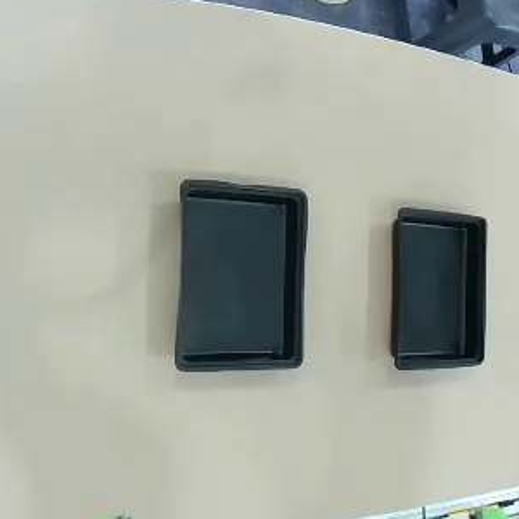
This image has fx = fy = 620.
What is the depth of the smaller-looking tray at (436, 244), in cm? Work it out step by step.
Physical size ≈ 18.9 cm
Edges: (437, 368), (440, 212)
Size in the image = √((440 - 437)² + (368 - 212)²) = 156 px
Depth = focal length × physical size / size in the image = 620 × 18.9 / 156 = 75.1 cm
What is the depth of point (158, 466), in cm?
63.7
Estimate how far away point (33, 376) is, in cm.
57.4
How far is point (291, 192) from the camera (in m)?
0.645
